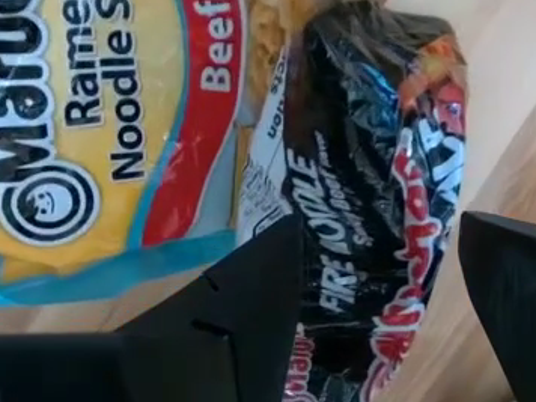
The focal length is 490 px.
Compared with the fingertips, the beef-flavour packet sits off to the side by 0.077 meters left.
For the fingertips to be even with the beef-flavour packet, the arm must advance 0.019 meters.
According to the wrist camera, the beef-flavour packet sits relative to the claw's center line at 0.030 meters up.
